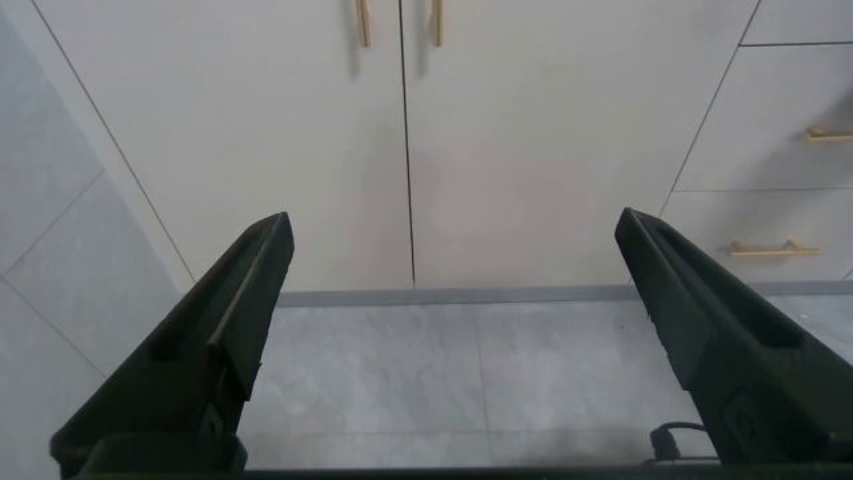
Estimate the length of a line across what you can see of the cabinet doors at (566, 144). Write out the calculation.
Actual size ≈ 42.7 cm
Edge pixels: (409, 144), (692, 144)
Size in pixels = 692 - 409 = 283 px
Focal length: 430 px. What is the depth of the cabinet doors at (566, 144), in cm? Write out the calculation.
Depth = focal length · actual size / size in pixels = 430 · 42.7 / 283 = 64.9 cm
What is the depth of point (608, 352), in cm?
89.0
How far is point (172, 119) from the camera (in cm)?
58.3
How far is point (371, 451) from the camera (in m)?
0.776
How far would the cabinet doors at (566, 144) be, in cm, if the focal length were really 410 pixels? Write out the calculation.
Depth = focal length · actual size / size in pixels = 410 · 42.7 / 283 = 61.9 cm
